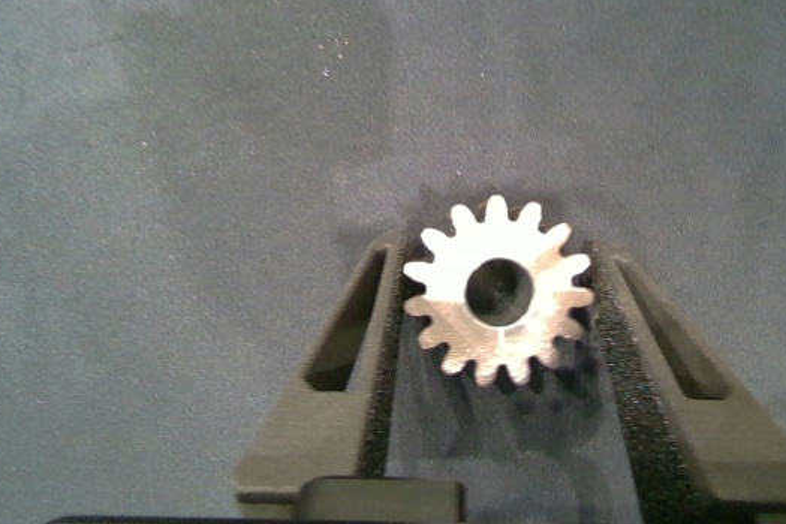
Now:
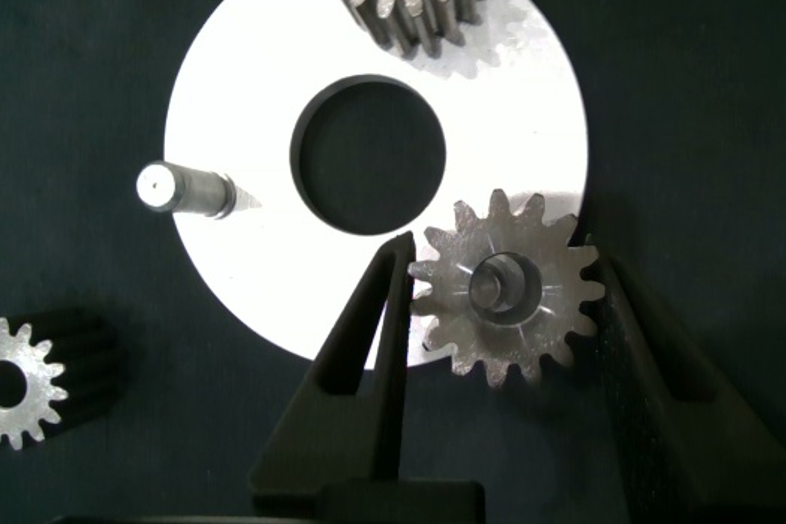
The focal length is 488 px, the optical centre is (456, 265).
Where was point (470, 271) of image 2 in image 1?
moved
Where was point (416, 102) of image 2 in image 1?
out of view
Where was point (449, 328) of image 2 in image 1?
moved
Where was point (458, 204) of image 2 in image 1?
moved
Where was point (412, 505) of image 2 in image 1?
on the gripper
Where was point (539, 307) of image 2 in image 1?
moved
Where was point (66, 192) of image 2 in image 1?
out of view
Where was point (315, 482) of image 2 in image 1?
on the gripper
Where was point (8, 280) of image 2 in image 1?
out of view
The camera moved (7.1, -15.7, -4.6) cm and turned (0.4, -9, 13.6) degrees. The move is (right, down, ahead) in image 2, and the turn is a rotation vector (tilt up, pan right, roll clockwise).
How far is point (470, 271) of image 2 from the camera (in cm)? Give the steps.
In image 1: it moved, so can't triangulate
Depth by eye ≈ 10.5 cm
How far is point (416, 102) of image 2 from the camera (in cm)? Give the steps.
In image 1: out of view, so can't triangulate
Depth by eye ≈ 15.6 cm
